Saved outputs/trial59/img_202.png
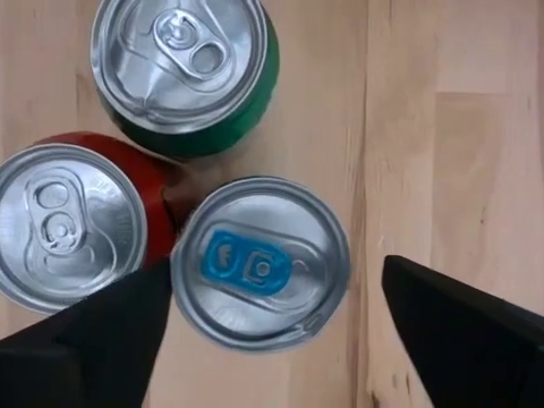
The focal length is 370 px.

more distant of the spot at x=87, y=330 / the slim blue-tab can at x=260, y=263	slim blue-tab can at x=260, y=263
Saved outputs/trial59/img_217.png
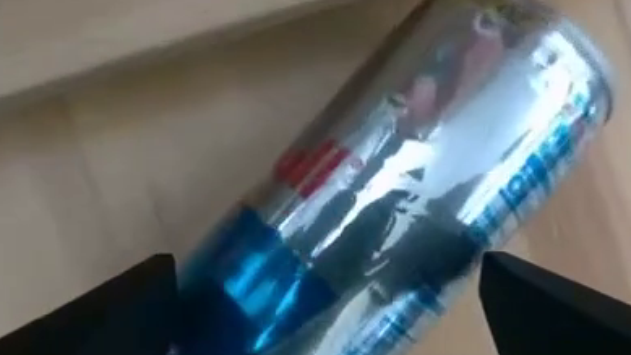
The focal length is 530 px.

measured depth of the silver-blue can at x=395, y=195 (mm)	104
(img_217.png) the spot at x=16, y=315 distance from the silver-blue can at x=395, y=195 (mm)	121
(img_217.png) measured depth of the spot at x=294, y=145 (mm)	118
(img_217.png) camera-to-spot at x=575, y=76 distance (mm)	108
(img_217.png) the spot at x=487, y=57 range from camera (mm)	107
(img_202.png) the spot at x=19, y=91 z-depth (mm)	221
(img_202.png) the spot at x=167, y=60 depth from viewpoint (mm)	107
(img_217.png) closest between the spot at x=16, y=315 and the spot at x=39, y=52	spot at x=39, y=52
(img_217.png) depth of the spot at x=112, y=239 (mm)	153
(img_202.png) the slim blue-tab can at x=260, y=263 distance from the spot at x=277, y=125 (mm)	148
